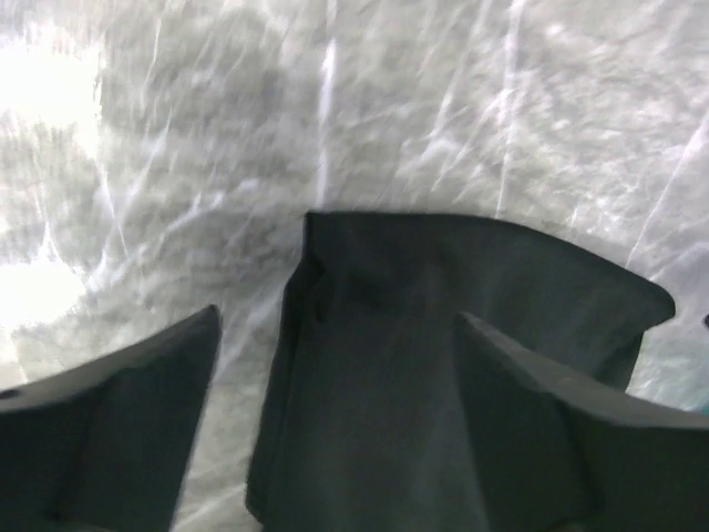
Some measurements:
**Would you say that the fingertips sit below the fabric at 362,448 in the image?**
no

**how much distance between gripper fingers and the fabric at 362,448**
0.134 m

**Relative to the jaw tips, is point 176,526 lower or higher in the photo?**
lower

